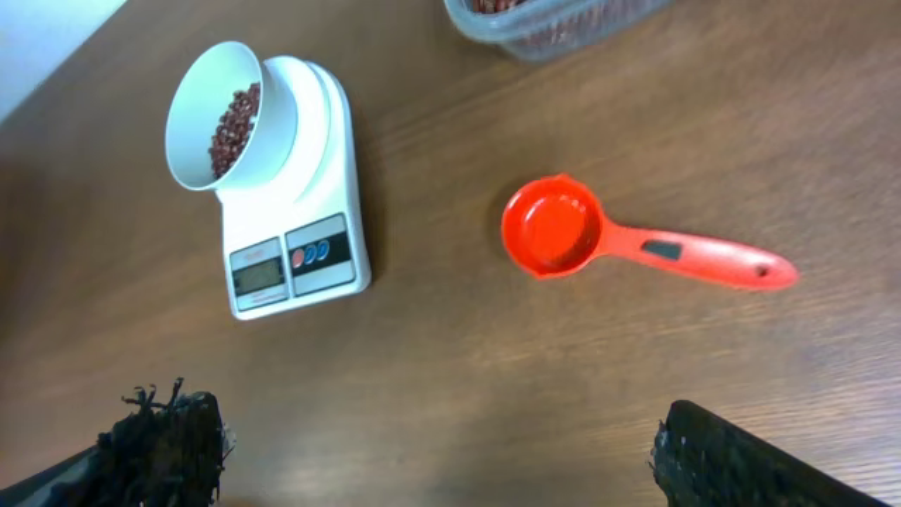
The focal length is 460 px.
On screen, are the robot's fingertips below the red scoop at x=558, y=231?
Yes.
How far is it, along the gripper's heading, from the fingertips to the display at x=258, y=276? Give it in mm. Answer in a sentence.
The forward distance from the fingertips along the gripper's axis to the display at x=258, y=276 is 284 millimetres.
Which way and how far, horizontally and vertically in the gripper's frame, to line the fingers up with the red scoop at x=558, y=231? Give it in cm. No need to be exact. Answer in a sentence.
The in-plane displacement from the gripper axis to the red scoop at x=558, y=231 amounts to 7 centimetres right and 3 centimetres down.
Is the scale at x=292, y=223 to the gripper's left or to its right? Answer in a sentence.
Compared with the jaws, the scale at x=292, y=223 is off to the left.
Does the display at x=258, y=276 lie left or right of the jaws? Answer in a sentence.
With respect to the fingers, the display at x=258, y=276 is located on the left.
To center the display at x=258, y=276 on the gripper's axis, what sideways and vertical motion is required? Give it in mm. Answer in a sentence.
Aligning the claw with the display at x=258, y=276 in the end effector's frame takes 168 millimetres left and 115 millimetres down.
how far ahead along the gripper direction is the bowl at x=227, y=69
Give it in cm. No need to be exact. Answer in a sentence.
The bowl at x=227, y=69 lies ahead of the gripper tips, along the gripper axis, by 34 centimetres.
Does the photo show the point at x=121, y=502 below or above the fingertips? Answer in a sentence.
In the photo, the point at x=121, y=502 is below the fingertips.
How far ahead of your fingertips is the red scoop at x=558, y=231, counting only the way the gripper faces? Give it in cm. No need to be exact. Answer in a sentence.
Along the gripper's pointing direction, the red scoop at x=558, y=231 lies ahead of the fingertips by 19 centimetres.
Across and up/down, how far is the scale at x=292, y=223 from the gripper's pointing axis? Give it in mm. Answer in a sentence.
The in-plane displacement from the gripper axis to the scale at x=292, y=223 amounts to 132 millimetres left and 66 millimetres down.
